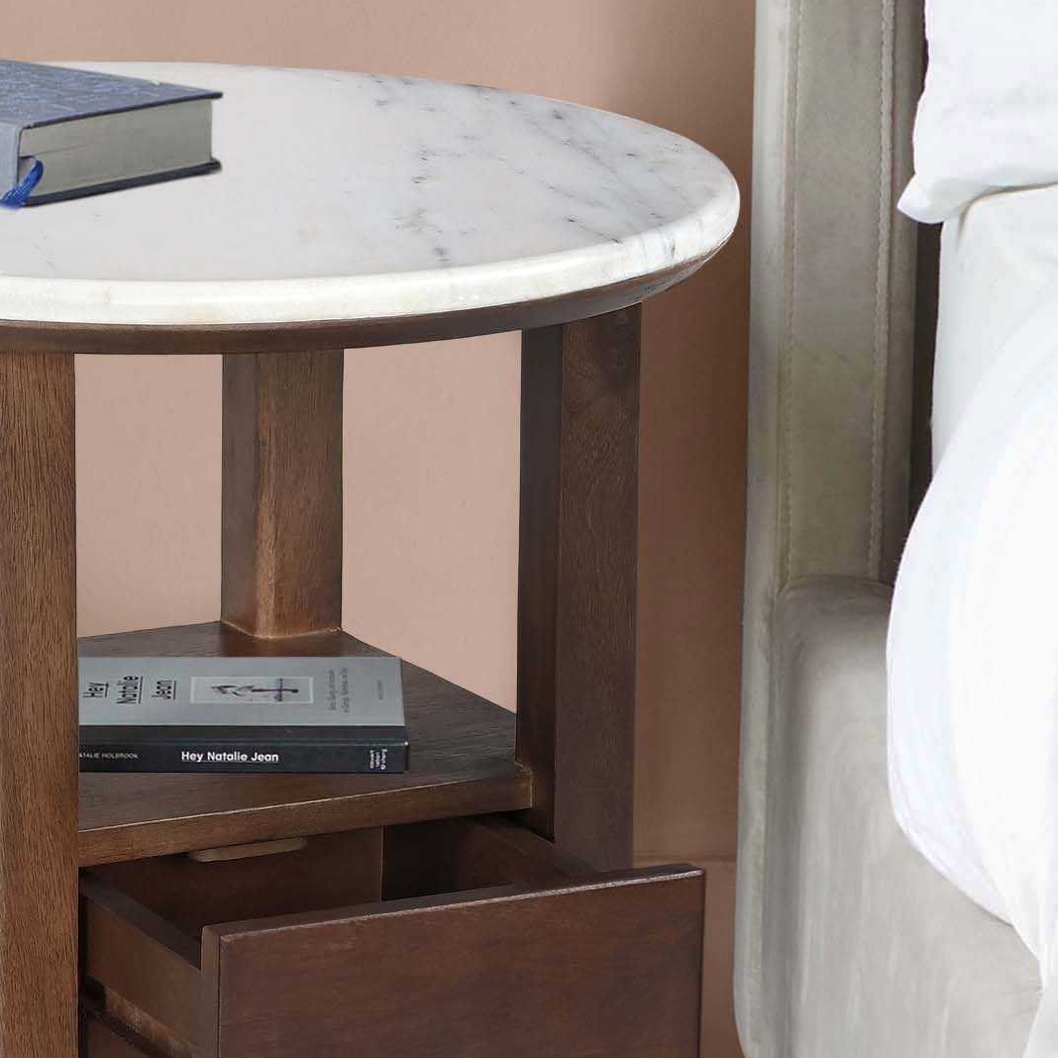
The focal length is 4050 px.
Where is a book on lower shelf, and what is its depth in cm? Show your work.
Position in the image: (242, 715)
Edge pixels: (79, 712), (405, 715)
Apparent size = sqrt((405 - 79)^2 + (715 - 712)^2) = 326 px
True size: about 13.0 cm
Distance = focal length * true size / apparent size = 4050 * 13.0 / 326 = 161.5 cm
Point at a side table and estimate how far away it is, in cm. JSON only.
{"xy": [177, 889], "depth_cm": 164.8}
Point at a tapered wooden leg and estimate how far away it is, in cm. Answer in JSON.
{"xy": [13, 938], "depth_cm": 151.1}
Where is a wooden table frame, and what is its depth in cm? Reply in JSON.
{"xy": [44, 833], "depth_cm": 150.5}
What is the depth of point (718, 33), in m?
1.861
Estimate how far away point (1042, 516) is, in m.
1.299
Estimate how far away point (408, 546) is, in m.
1.912
